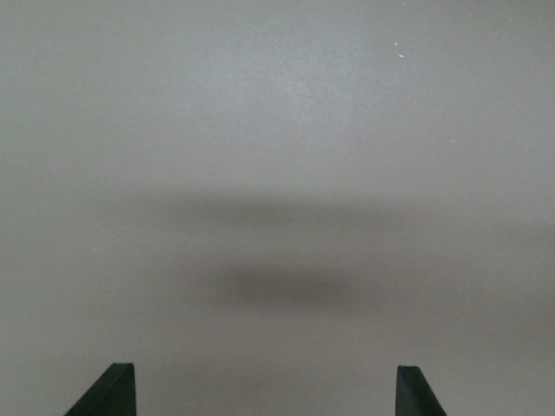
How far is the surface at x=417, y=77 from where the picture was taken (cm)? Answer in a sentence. Seen from the camera, the surface at x=417, y=77 lies at a depth of 43.6 cm.
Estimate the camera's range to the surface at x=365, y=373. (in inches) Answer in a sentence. The camera sees the surface at x=365, y=373 at a depth of 19.2 in.
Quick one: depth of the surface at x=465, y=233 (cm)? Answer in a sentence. Relative to the camera, the surface at x=465, y=233 sits at a depth of 45.9 cm.
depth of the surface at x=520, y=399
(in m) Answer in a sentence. The surface at x=520, y=399 appears at a camera distance of 0.486 m.
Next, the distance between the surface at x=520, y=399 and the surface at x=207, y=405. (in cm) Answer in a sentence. A string stretched from the surface at x=520, y=399 to the surface at x=207, y=405 would measure 35.1 cm.
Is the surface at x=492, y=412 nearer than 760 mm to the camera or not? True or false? True.
